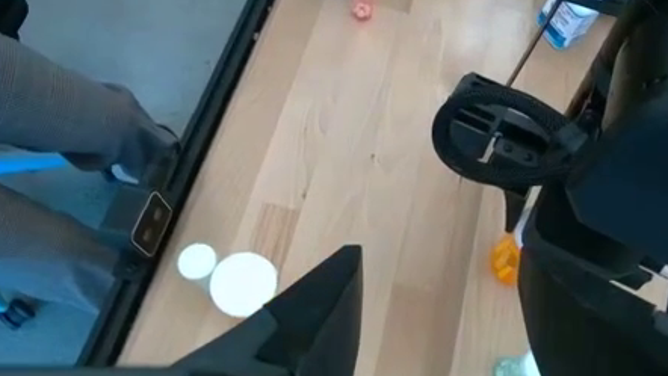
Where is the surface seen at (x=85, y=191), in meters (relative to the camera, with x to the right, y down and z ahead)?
(-0.594, 0.007, 1.261)

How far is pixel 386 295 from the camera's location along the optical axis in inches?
16.45

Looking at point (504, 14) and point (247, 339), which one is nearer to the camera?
point (247, 339)

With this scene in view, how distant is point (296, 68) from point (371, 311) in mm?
256

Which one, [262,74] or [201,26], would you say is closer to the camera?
[262,74]

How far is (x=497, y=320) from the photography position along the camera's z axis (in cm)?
36.6

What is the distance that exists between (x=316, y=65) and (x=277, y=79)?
4.3 centimetres

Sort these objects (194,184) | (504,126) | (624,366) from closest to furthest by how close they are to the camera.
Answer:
(624,366), (504,126), (194,184)

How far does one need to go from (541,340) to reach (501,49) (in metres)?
0.506

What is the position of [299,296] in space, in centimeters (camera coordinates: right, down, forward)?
(-0.5, 1.8, 8.1)

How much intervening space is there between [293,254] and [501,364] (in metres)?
0.190

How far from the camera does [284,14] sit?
542mm

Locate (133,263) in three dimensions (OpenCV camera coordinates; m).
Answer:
(-0.157, 0.060, 0.411)

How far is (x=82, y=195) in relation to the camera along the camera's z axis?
1.256 meters

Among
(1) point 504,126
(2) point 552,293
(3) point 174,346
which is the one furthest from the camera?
(3) point 174,346

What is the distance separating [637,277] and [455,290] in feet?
0.712

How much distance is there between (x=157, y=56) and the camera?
1474mm

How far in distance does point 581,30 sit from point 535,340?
0.526 m

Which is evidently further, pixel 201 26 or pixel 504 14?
pixel 201 26

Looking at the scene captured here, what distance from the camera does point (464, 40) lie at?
538 millimetres

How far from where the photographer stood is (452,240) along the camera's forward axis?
0.440 meters

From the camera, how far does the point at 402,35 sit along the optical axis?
53.7cm

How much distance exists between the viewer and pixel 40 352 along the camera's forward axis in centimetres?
114.4
